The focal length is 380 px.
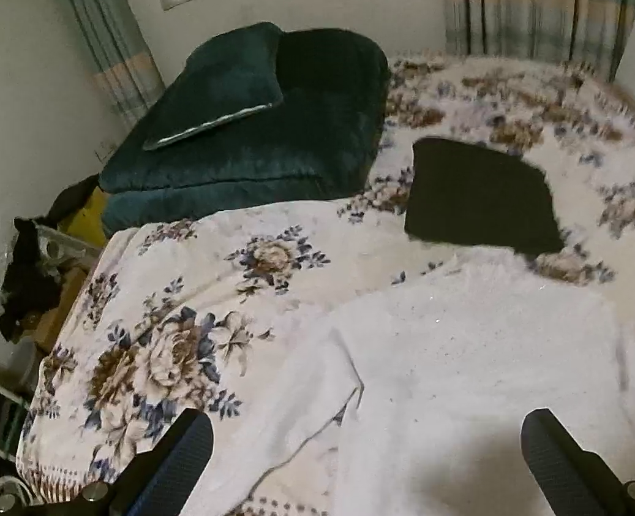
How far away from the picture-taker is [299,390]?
56.6cm

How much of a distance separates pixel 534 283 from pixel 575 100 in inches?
31.56

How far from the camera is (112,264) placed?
924 mm

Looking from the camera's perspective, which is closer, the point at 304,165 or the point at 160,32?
the point at 304,165

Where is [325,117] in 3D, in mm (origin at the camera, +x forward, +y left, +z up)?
(835, -12, 330)

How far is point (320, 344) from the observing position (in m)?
0.619

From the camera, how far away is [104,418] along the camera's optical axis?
0.612 m

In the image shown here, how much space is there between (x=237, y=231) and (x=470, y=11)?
1.302 meters

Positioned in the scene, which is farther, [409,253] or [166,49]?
[166,49]

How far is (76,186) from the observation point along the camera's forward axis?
1486mm

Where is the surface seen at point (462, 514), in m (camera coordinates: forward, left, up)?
(0.391, -0.188, -0.345)

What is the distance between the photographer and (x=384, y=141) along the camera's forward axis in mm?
958

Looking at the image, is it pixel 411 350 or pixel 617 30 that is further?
pixel 617 30

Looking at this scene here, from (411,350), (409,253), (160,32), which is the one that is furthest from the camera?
(160,32)

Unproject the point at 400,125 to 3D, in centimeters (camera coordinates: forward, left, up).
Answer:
(99.6, -22.5, 37.8)

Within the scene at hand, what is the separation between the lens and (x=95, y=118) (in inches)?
67.70

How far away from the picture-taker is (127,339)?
730mm

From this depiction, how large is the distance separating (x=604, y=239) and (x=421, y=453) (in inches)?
22.85

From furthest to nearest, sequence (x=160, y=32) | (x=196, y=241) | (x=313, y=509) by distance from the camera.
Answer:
1. (x=160, y=32)
2. (x=196, y=241)
3. (x=313, y=509)

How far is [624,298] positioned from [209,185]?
96.4 cm

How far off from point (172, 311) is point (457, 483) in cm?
62.8

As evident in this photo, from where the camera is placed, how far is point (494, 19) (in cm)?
120.9

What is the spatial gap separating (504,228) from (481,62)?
912 mm
